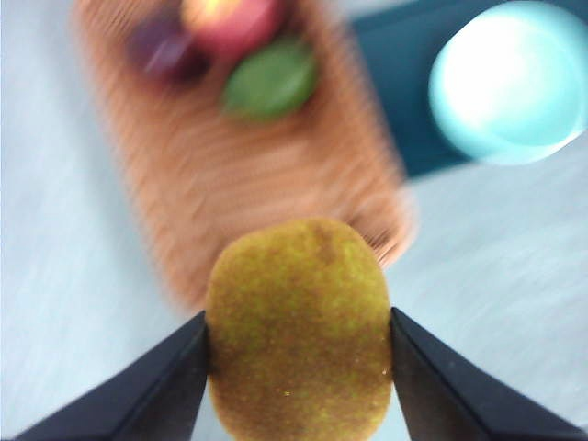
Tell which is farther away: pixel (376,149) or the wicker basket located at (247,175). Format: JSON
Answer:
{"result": "wicker basket located at (247,175)"}
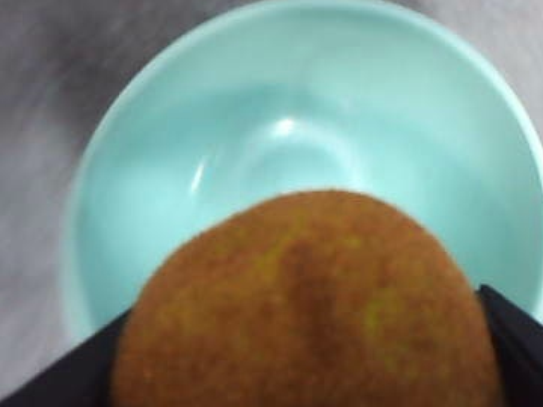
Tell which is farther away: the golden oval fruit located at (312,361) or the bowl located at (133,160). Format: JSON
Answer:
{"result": "bowl"}
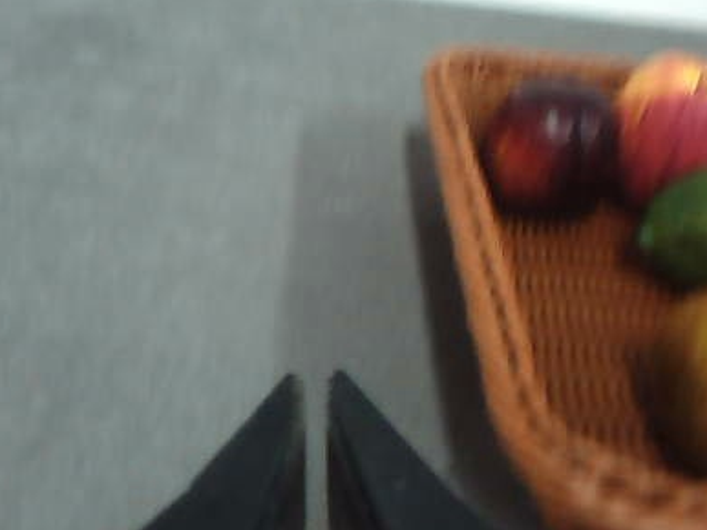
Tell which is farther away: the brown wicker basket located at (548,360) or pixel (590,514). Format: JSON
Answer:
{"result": "brown wicker basket located at (548,360)"}
